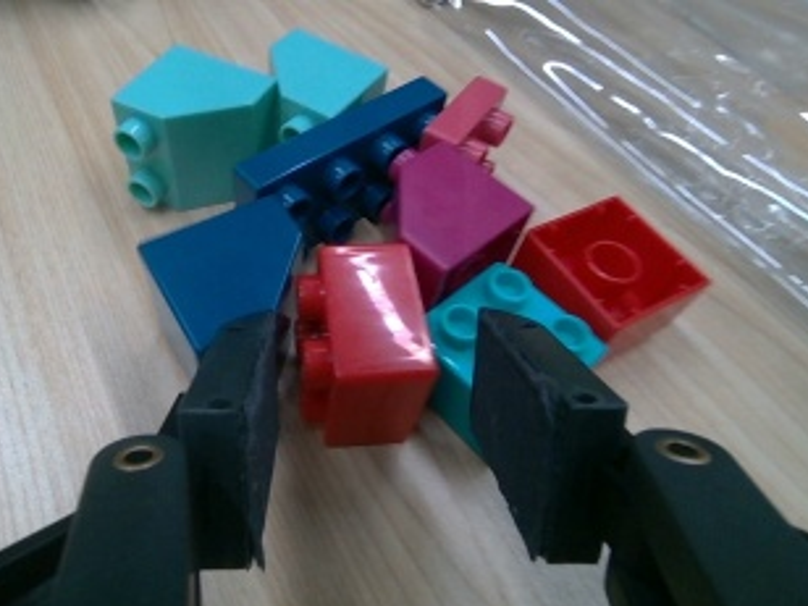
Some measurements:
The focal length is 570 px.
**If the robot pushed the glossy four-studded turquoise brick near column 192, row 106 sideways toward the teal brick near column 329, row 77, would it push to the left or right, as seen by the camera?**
right

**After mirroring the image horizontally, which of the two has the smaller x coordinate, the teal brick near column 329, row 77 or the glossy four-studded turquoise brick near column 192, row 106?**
the teal brick

